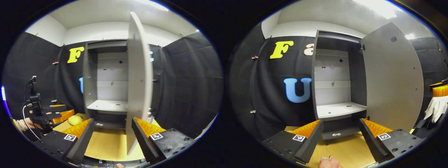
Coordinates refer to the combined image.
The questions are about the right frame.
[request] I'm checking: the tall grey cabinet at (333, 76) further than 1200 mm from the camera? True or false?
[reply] False.
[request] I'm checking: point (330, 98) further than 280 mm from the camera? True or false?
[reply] True.
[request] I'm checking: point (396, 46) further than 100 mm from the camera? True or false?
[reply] True.
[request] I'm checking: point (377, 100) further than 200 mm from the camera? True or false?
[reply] True.
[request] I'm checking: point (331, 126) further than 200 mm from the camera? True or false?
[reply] True.
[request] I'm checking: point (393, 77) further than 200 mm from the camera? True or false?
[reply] True.
